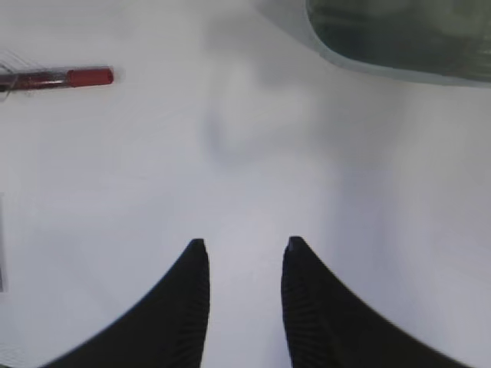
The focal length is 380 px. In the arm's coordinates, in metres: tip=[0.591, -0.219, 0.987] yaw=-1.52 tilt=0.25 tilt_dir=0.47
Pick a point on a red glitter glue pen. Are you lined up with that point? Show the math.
Red glitter glue pen: pixel (47, 80)
Spot straight below the gripper: (263, 155)
Offset right in the picture ≈ -0.174 m
Offset up in the picture ≈ 0.060 m
Picture right, in the arm's axes = (cos(yaw), sin(yaw)) = (cos(-1.52), sin(-1.52)) = (0.051, -0.999)
Picture up, in the arm's axes = (-sin(yaw), cos(yaw)) = (0.999, 0.051)
Move = offset right × picture right + offset up × picture up = -0.174 × (0.051, -0.999) + 0.060 × (0.999, 0.051) = (0.051, 0.177) m
New position = tip + move = (0.591, -0.219) + (0.051, 0.177) = (0.642, -0.042) m
Length of the move = √(0.051² + 0.177²) = 0.184 m
Lined up (within 0.02 m)? 0.184 ≥ 0.02, so no
